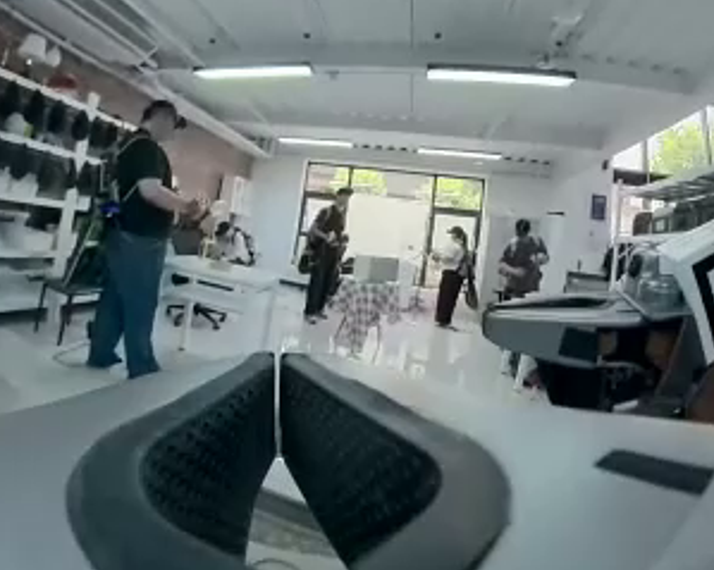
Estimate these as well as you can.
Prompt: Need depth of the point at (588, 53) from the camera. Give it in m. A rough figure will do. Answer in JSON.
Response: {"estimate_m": 2.5}

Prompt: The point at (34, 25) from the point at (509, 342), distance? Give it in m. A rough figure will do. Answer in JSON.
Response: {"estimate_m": 3.8}

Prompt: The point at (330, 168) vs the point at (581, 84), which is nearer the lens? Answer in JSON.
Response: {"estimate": "point at (581, 84)"}

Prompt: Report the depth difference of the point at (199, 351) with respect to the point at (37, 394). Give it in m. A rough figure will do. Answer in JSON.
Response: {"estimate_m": 1.3}

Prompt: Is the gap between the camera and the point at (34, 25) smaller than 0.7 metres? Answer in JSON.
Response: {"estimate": false}

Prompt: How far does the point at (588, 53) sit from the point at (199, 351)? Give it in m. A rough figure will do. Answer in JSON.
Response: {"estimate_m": 4.1}

